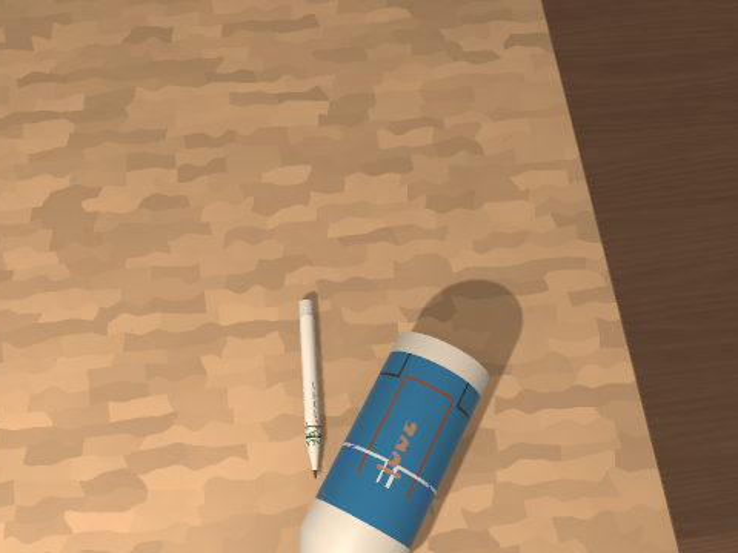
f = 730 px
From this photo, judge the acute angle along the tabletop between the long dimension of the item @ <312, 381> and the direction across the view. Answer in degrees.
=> 85 deg
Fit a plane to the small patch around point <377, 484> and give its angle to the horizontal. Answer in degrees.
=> 4 deg
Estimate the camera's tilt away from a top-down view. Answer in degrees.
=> 21 deg
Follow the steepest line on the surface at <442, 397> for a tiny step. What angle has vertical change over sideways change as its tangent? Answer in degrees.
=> 17 deg
